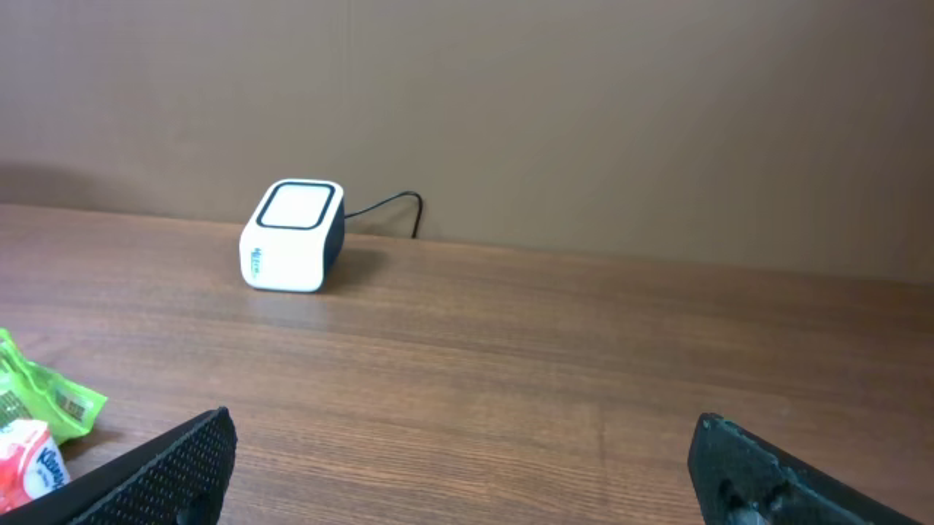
From the tips of the fingers, how far forward along the approach axis is the packet at (x=40, y=395)?

0.175 meters from the fingertips.

If you want to line up with the packet at (x=40, y=395), is it a left or a right move?

The packet at (x=40, y=395)? left.

